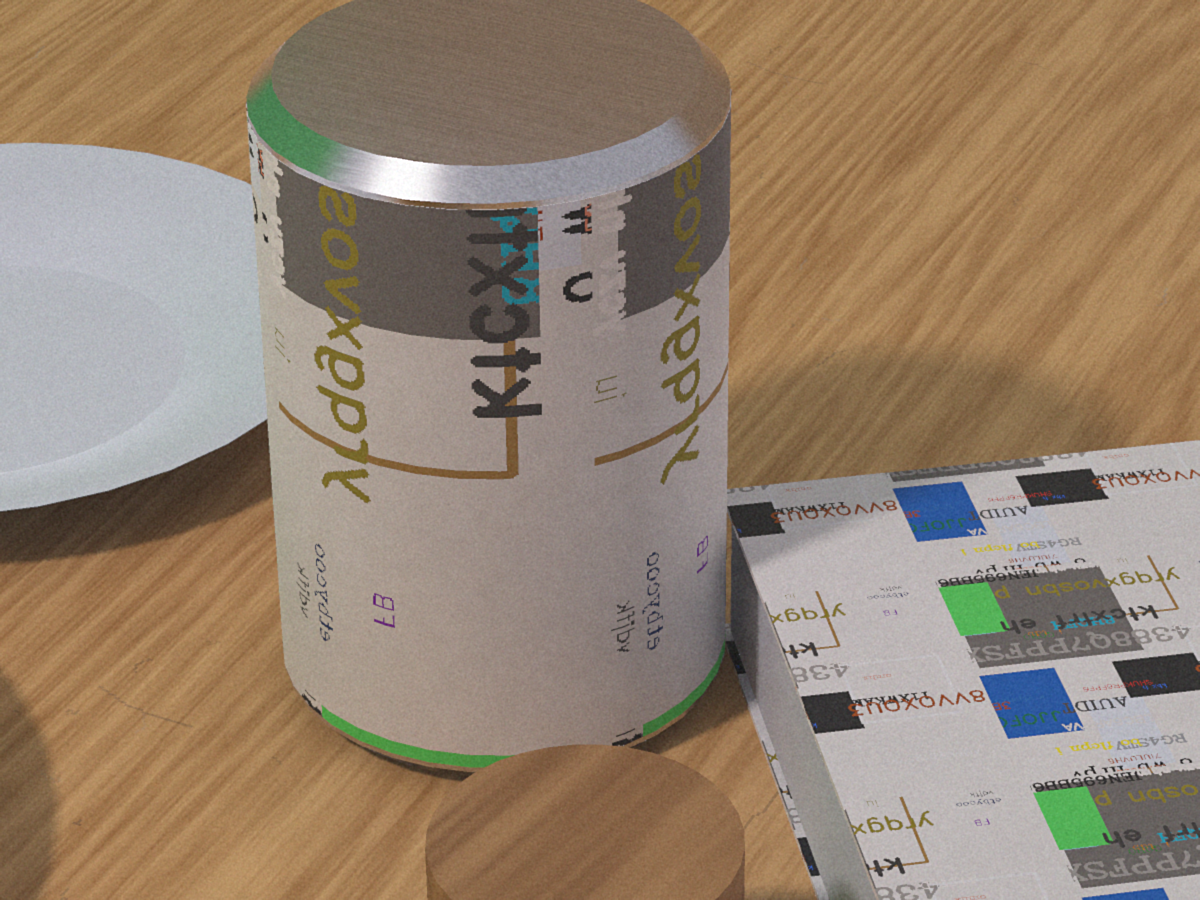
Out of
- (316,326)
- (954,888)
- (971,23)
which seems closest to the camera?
(954,888)

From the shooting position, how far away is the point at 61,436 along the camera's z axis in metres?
0.658

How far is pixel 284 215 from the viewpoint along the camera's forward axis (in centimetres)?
53.5

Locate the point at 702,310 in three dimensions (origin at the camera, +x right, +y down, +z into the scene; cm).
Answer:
(1.6, -2.1, 54.7)

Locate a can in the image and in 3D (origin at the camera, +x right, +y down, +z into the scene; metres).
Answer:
(495, 370), at (-0.015, -0.012, 0.531)

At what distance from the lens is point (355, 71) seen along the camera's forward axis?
21.44 inches

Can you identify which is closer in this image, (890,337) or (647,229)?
(647,229)

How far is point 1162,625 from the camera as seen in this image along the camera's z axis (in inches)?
22.08

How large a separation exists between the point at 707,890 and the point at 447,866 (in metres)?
0.036

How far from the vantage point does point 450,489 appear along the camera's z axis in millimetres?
542

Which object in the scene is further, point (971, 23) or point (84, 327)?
point (971, 23)

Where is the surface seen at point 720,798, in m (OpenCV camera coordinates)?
(0.017, 0.049, 0.500)

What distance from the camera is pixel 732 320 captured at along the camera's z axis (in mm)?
701

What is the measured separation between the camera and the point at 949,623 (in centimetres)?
56.2

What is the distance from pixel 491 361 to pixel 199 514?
12.8 centimetres

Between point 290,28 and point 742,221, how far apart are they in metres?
0.138

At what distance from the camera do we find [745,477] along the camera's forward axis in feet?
2.138
